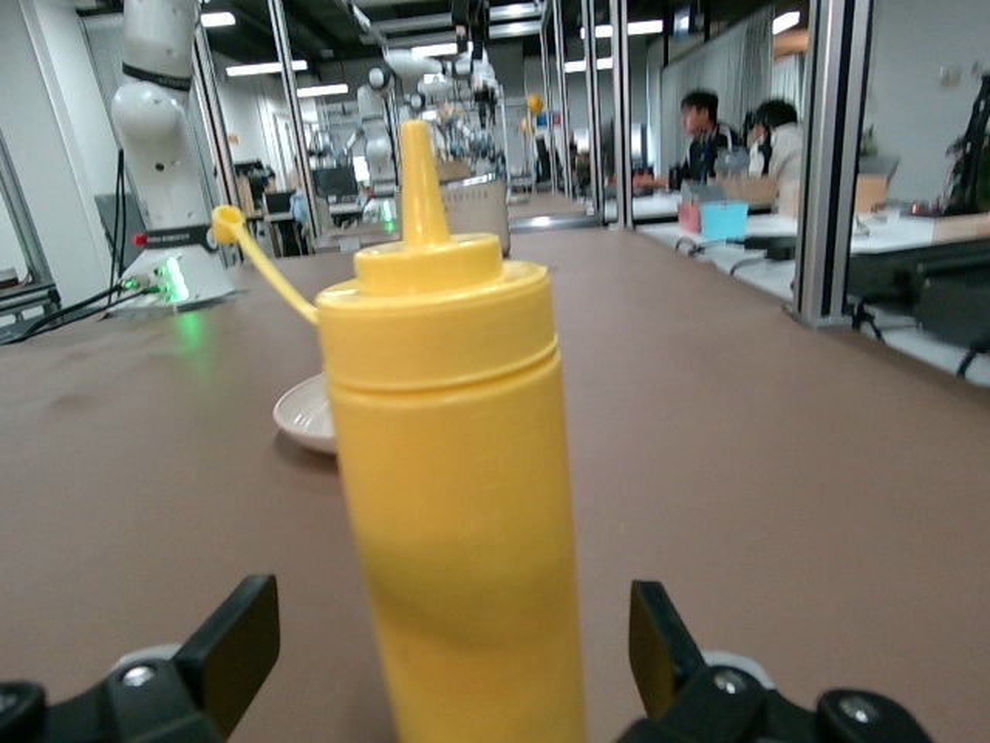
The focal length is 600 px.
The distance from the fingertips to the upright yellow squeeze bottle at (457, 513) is 3.5 cm.
